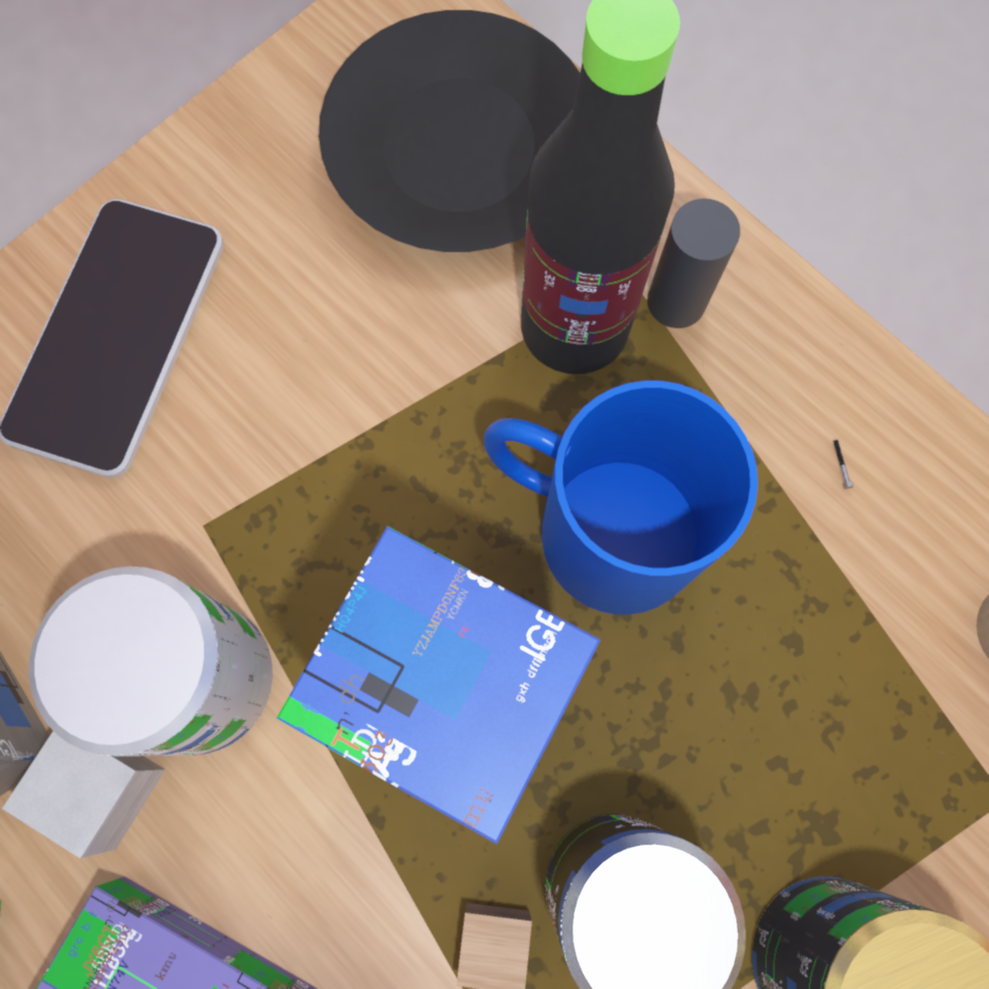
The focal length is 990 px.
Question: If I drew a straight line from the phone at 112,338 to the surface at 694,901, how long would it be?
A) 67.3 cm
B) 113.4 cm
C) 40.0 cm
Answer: C)

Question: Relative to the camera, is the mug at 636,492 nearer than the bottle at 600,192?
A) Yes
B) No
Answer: B)

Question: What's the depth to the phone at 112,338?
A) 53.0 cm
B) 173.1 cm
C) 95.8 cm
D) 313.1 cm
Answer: A)

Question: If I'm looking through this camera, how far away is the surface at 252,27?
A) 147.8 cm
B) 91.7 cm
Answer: A)

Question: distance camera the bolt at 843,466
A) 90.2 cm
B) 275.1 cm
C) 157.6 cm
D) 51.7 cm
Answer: D)

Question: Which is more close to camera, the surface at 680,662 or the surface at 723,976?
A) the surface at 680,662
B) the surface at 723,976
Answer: B)

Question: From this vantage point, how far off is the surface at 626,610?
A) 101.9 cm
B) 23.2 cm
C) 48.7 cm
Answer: C)

